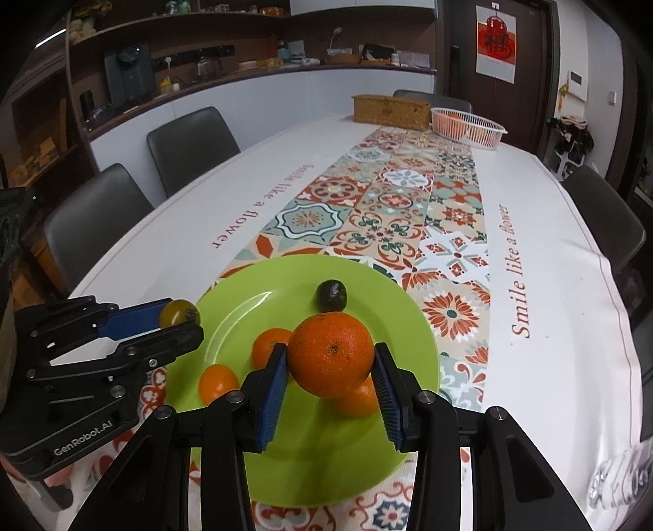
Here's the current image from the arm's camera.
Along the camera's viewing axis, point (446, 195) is 36.9 centimetres out.
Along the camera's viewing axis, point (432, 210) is 33.6 centimetres out.
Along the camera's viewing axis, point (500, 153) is 57.1 centimetres out.
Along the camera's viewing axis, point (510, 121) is 133.6 centimetres out.
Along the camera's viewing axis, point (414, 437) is 6.2 centimetres out.
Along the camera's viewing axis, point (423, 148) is 53.9 centimetres out.
